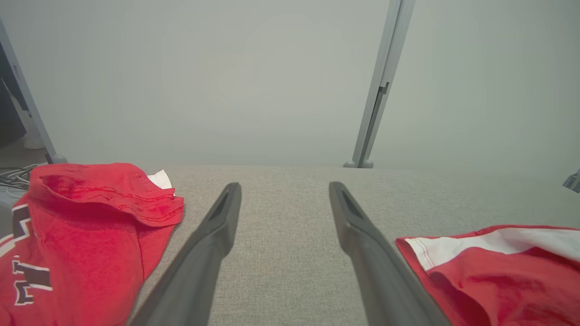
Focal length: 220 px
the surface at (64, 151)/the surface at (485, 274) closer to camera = surface at (485, 274)
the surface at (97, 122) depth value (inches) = 24.5
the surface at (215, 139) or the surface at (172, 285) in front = surface at (172, 285)
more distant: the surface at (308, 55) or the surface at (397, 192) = surface at (308, 55)
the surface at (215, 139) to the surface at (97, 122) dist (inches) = 13.1
